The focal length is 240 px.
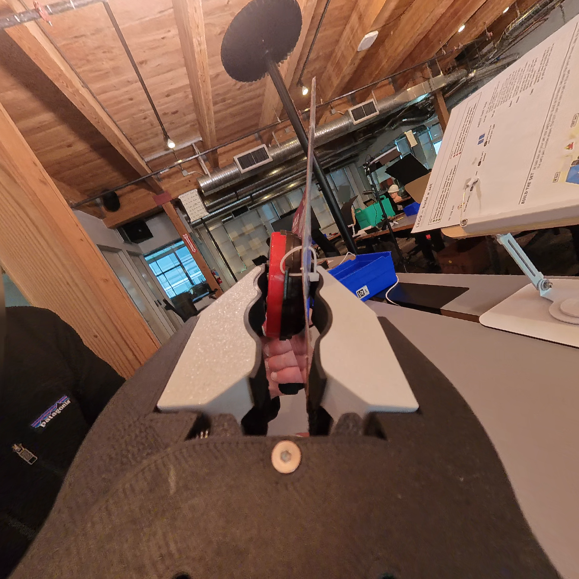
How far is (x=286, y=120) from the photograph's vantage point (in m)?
4.87

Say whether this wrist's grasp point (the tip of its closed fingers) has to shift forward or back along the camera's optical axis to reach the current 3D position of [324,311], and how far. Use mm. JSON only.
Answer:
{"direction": "back", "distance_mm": 52}

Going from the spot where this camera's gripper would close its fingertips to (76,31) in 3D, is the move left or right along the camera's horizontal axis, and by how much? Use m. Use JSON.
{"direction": "left", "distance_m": 1.860}

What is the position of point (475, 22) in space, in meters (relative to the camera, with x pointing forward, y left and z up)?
(4.457, -3.416, 4.899)

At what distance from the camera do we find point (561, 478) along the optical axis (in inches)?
8.11

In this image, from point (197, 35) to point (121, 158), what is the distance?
7.963ft

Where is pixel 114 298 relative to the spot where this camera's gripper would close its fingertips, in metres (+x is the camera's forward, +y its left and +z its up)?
(0.656, 0.584, -0.045)

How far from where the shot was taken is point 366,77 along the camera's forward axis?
189.90 inches

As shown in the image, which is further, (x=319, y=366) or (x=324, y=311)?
(x=324, y=311)

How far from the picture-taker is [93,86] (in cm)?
263.9

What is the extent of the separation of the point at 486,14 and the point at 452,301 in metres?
6.95

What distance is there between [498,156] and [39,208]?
3.575ft

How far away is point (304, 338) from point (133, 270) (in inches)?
227.85

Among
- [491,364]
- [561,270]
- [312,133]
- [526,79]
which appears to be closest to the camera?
[312,133]

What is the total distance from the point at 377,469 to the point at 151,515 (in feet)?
0.14

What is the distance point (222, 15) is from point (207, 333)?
12.685ft

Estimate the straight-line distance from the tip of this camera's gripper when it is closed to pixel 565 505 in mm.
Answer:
288

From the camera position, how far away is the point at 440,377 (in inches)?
2.77

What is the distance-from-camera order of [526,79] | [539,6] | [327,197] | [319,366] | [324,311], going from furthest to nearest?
[539,6] → [327,197] → [526,79] → [324,311] → [319,366]

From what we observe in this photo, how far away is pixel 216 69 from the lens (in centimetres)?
316.4

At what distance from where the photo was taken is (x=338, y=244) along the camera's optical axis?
4418mm

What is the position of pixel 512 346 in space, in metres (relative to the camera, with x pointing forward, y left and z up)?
(0.353, -0.323, -0.082)

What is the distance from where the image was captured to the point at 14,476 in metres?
0.25

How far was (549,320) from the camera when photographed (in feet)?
1.18

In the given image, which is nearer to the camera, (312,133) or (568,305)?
(312,133)

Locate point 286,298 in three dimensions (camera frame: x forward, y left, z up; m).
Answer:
(0.124, 0.002, -0.005)

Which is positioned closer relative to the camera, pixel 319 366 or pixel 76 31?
pixel 319 366
